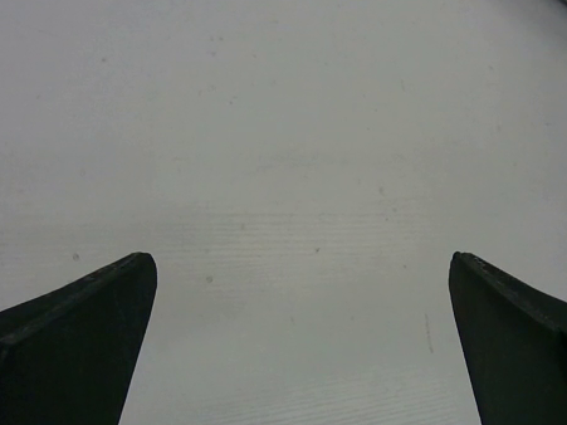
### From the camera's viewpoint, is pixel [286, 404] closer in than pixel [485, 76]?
Yes.

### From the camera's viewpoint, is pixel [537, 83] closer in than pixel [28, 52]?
No.

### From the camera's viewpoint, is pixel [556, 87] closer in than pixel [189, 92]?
No.

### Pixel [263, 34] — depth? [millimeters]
417 mm.

